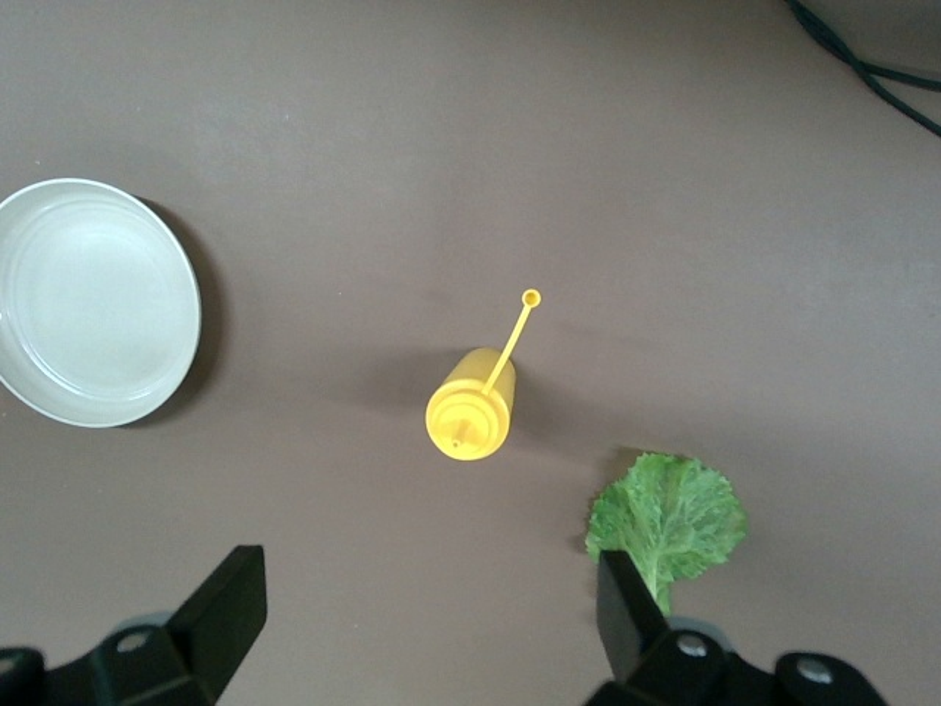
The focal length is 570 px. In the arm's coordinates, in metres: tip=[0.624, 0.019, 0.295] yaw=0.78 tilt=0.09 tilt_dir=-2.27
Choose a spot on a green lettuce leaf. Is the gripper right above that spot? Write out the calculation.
Green lettuce leaf: at (669, 519)
Going straight down, the gripper lands at: (475, 433)
Error right in the picture ≈ 0.141 m
Error up in the picture ≈ -0.104 m
Picture right, in the arm's axes = (cos(yaw), sin(yaw)) = (cos(0.78), sin(0.78)) = (0.711, 0.703)
Picture up, in the arm's axes = (-sin(yaw), cos(yaw)) = (-0.703, 0.711)
Move = error right × picture right + error up × picture up = 0.141 × (0.711, 0.703) + (-0.104) × (-0.703, 0.711) = (0.173, 0.025) m
New position = tip + move = (0.624, 0.019) + (0.173, 0.025) = (0.797, 0.044) m
Length of the move = √(0.173² + 0.025²) = 0.175 m
Lined up (within 0.02 m)? 0.175 ≥ 0.02, so no
